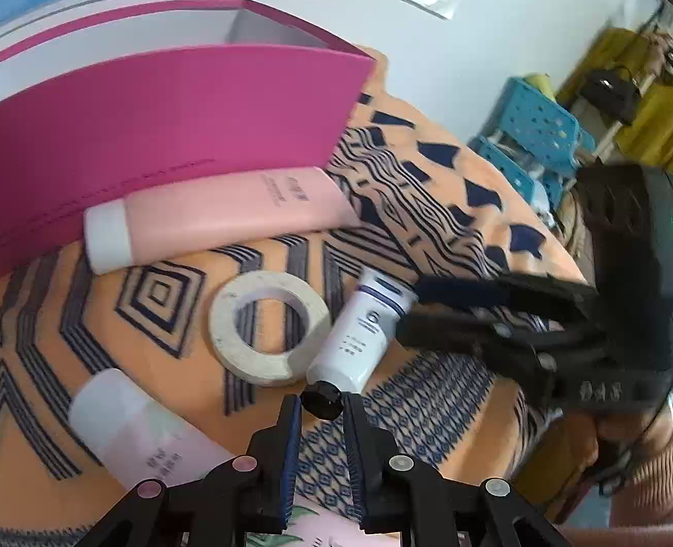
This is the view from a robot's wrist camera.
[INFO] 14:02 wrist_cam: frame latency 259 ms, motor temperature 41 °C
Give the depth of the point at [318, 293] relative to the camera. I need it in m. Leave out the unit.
0.170
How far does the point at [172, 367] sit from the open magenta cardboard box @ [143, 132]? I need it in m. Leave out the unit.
0.116
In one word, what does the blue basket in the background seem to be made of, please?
Plastic
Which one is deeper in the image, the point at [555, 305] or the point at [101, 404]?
point at [555, 305]
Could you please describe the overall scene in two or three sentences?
Several cosmetic-style squeeze tubes, a roll of tape and a bright pink box rest on an orange cloth with dark geometric patterns. Black gripper jaws reach in from the bottom, and another black gripper on the right is at the end of a small white tube with a black cap. A blue plastic basket and some yellow fabric can be seen in the background.
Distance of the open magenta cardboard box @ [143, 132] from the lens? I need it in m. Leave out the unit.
0.123
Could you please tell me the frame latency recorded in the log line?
The recorded frame latency is 259 ms.
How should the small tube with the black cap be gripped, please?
Gently, without squeezing its body.
